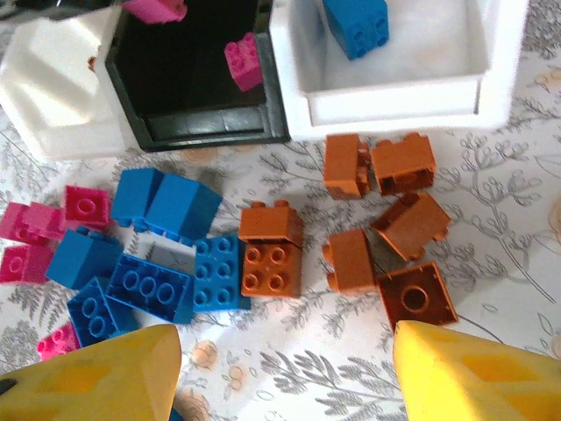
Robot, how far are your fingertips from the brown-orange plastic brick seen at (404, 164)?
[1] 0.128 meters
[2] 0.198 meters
1
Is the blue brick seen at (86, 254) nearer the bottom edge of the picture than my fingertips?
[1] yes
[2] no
2
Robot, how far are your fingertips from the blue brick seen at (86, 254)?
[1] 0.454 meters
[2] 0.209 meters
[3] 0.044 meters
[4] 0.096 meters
2
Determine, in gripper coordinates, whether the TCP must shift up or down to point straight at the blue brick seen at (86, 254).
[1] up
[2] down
2
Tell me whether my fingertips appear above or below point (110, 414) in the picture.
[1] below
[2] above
2
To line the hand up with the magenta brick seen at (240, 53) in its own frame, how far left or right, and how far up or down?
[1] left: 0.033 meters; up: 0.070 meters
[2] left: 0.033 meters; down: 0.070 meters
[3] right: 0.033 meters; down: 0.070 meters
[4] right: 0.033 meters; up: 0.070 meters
1
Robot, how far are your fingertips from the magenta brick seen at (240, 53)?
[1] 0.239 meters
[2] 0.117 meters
1
